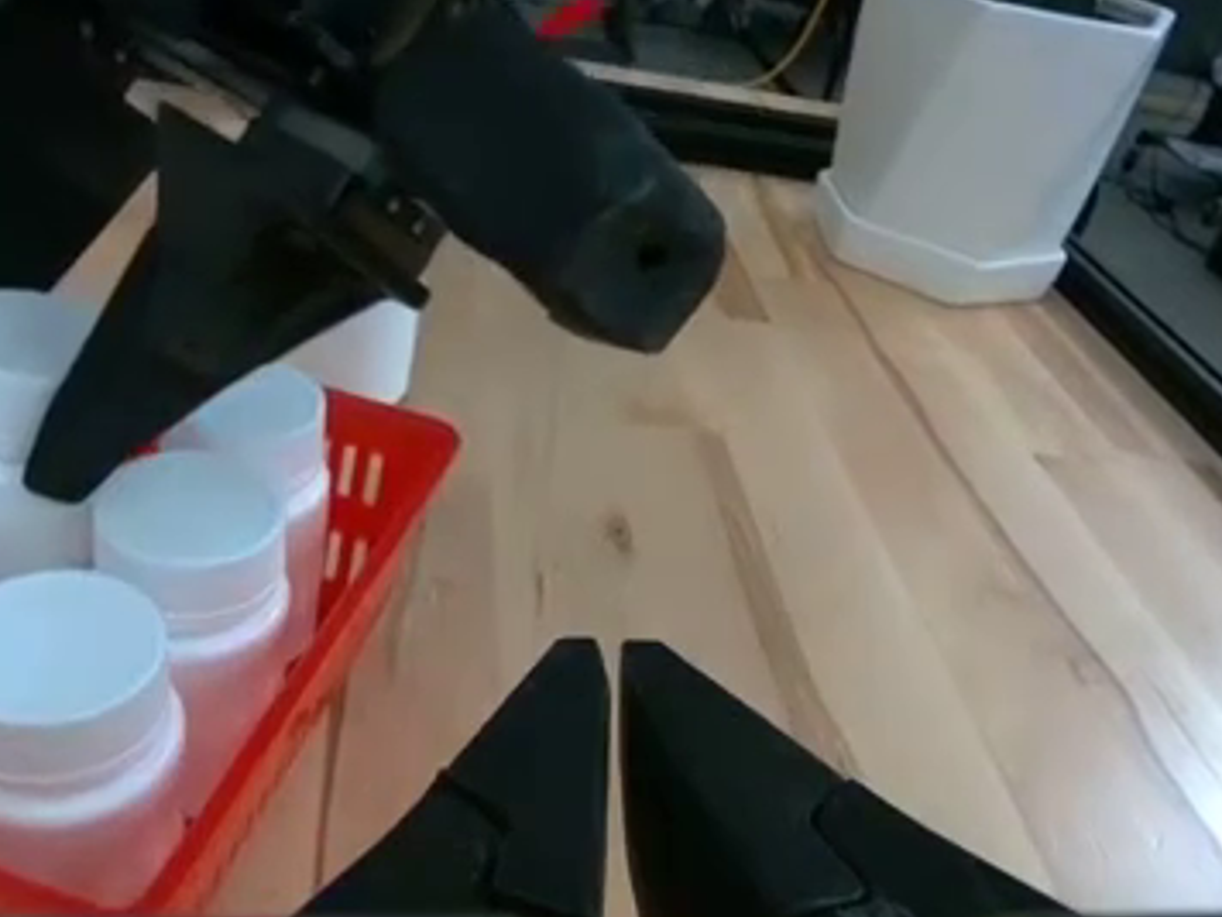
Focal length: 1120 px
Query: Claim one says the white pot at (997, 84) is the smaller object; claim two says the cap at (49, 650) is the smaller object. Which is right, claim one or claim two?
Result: claim two
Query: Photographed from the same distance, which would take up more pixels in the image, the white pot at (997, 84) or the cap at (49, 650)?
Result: the white pot
